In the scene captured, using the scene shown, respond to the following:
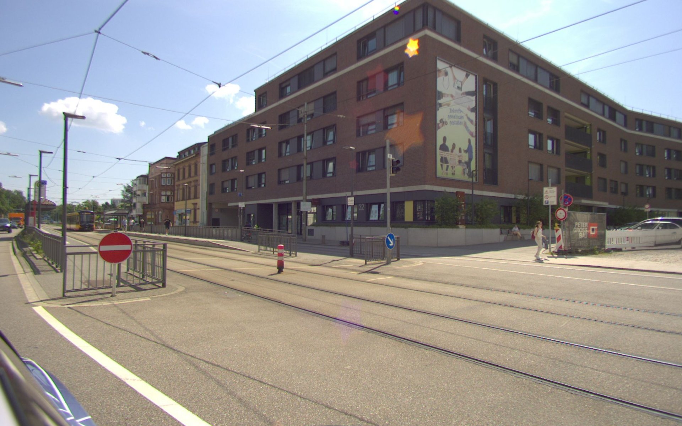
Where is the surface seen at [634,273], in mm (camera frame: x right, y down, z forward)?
(9620, 1947, 11409)

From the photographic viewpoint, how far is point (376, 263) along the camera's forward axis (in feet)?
43.2

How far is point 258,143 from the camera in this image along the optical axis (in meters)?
42.1

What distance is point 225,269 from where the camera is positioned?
11.5 meters

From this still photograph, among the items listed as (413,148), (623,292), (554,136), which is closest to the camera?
(623,292)

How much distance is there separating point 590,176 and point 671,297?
137ft

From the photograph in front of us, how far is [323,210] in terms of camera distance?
32995mm

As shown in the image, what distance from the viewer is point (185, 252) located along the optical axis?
1913 centimetres

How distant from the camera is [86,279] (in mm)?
8856

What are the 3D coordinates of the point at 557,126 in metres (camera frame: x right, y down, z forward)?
(22.99, -8.55, 36.71)

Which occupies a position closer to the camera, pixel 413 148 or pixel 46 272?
pixel 46 272

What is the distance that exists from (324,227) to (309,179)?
6073mm

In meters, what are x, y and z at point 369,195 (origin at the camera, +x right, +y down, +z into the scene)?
(2.74, -1.24, 28.21)

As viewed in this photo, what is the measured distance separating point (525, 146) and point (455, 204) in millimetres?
14474

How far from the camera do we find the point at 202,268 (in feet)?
38.1

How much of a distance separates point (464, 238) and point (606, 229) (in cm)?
743

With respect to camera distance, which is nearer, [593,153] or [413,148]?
[413,148]

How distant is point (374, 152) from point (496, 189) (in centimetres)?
1041

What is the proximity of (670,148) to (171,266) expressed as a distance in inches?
2774

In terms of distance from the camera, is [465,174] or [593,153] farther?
[593,153]

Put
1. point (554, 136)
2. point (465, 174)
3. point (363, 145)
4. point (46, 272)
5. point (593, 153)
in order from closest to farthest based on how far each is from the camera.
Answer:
point (46, 272), point (465, 174), point (363, 145), point (554, 136), point (593, 153)

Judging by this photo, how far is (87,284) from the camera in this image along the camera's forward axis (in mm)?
8109

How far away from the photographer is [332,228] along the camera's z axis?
2971 centimetres
